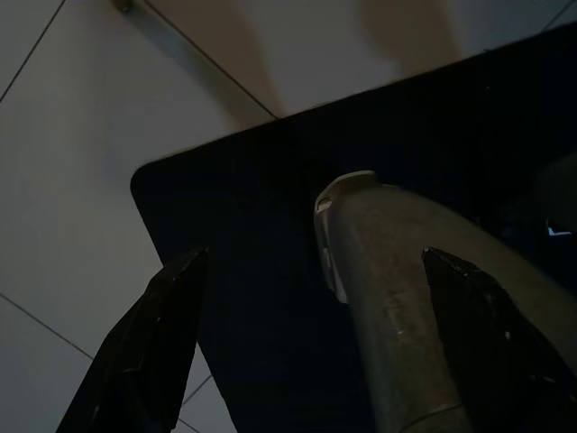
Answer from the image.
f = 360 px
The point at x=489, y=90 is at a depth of 58.9 centimetres.
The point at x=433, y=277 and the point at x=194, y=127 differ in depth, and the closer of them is the point at x=433, y=277.
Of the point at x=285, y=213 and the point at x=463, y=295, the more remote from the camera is the point at x=285, y=213.
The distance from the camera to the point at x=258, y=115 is 56.2 centimetres.
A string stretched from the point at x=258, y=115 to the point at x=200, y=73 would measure 10.6 centimetres.
